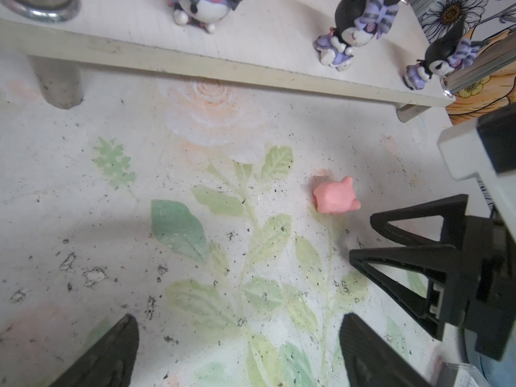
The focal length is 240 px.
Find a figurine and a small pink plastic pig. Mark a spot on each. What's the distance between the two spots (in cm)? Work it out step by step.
Figurine: pixel (365, 12), depth ≈ 16.2 cm
Small pink plastic pig: pixel (334, 195), depth ≈ 22.1 cm
Offset across the image ≈ 11.8 cm
Depth offset = 22.1 - 16.2 = 5.9 cm
Total distance = √(offset across the image² + depth offset²) = √(11.8² + 5.9²) = 13.2 cm
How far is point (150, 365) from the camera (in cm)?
13.7
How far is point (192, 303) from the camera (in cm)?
15.8
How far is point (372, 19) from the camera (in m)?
0.164
